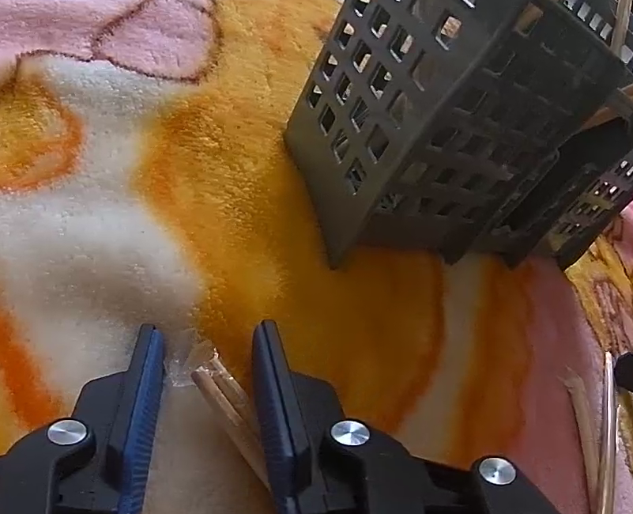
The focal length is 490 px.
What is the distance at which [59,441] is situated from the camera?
0.235 ft

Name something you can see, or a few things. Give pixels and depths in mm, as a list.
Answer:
- dark grid caddy (438,80): 124 mm

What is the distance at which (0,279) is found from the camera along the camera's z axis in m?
0.103

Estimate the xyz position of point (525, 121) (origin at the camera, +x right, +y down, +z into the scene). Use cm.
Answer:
(6.8, -4.1, 14.1)

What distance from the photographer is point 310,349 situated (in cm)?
14.0

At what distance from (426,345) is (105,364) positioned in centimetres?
10.6

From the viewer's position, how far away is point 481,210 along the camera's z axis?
0.592 ft

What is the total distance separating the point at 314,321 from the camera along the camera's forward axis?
14.6 centimetres

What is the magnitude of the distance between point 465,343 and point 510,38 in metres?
0.108

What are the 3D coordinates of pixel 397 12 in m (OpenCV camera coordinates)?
(0.029, -0.074, 0.136)

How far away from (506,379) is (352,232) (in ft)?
0.286

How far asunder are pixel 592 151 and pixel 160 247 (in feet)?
0.558

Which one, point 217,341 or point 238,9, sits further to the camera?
point 238,9

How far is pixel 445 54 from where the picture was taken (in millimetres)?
121

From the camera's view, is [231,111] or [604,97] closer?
[604,97]

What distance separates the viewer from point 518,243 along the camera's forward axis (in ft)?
0.713

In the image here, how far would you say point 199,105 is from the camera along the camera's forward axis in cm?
17.8

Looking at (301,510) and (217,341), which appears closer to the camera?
(301,510)
